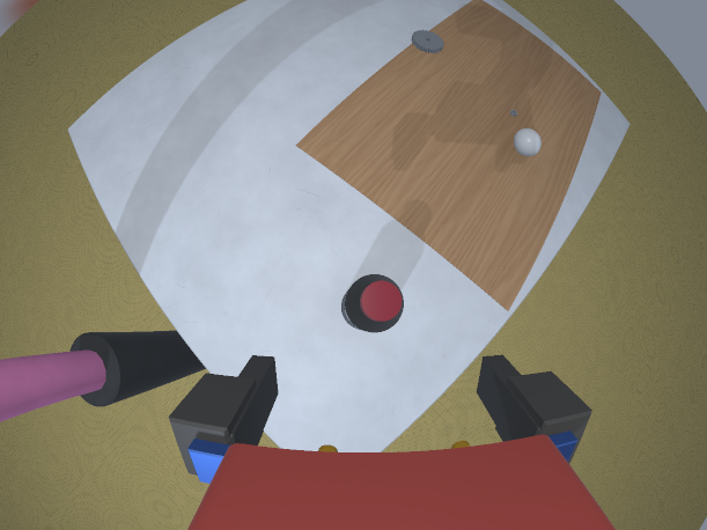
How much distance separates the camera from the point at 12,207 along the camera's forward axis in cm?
103.0

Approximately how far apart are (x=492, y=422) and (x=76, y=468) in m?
1.874

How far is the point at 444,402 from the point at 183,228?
108.5 cm

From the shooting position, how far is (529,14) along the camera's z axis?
1.587 meters

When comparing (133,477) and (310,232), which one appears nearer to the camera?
(310,232)

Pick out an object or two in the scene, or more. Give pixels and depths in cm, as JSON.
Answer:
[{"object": "gear", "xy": [427, 42], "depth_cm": 40.5}, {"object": "ball", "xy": [527, 142], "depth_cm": 35.8}, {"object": "bottle", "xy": [373, 303], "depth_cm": 23.3}]

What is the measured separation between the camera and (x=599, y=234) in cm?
129.2

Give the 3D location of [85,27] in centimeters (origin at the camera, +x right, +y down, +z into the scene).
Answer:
(-197.2, -172.2, 126.9)

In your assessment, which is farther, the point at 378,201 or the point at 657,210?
the point at 657,210

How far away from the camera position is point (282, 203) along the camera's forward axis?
0.348 m

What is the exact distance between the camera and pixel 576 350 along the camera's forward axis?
3.857 ft

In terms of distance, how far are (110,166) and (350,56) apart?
373 millimetres

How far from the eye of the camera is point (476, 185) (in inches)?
14.71

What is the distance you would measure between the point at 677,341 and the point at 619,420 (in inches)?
29.65

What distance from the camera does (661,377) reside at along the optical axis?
120.0cm

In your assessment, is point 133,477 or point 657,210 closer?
point 133,477

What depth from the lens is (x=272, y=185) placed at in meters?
0.350

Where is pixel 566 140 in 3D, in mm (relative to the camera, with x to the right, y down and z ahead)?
(342, -199, 408)
